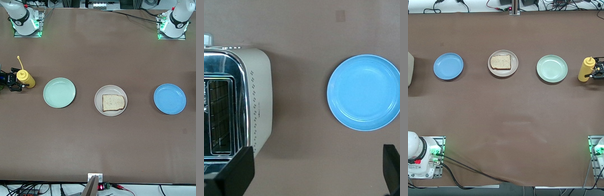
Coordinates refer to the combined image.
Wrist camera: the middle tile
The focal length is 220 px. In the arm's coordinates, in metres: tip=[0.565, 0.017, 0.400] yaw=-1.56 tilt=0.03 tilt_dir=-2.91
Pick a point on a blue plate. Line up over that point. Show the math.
Blue plate: at (365, 92)
Spot straight below the gripper: (328, 72)
Offset right in the image: about 0.096 m
Offset up in the image: about -0.053 m
Image right, in the arm's axes = (cos(yaw), sin(yaw)) = (cos(-1.56), sin(-1.56)) = (0.011, -1.000)
Image up, in the arm's axes = (-sin(yaw), cos(yaw)) = (1.000, 0.011)
Move = offset right * image right + offset up * image up = 0.096 * (0.011, -1.000) + (-0.053) * (1.000, 0.011) = (-0.052, -0.097) m
Goal = tip + move = (0.565, 0.017) + (-0.052, -0.097) = (0.513, -0.080) m
Length of the move = sqrt((-0.052)^2 + (-0.097)^2) = 0.110 m
Lined up already (within 0.02 m)? 0.110 >= 0.02, so no
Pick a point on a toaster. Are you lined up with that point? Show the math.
Toaster: at (255, 93)
Spot straight below the gripper: (328, 72)
Offset right in the image: about -0.143 m
Offset up in the image: about -0.018 m
Image right, in the arm's axes = (cos(yaw), sin(yaw)) = (cos(-1.56), sin(-1.56)) = (0.011, -1.000)
Image up, in the arm's axes = (-sin(yaw), cos(yaw)) = (1.000, 0.011)
Move = offset right * image right + offset up * image up = -0.143 * (0.011, -1.000) + (-0.018) * (1.000, 0.011) = (-0.020, 0.143) m
Goal = tip + move = (0.565, 0.017) + (-0.020, 0.143) = (0.545, 0.160) m
Length of the move = sqrt((-0.020)^2 + 0.143^2) = 0.144 m
Lined up (within 0.02 m)? 0.144 >= 0.02, so no
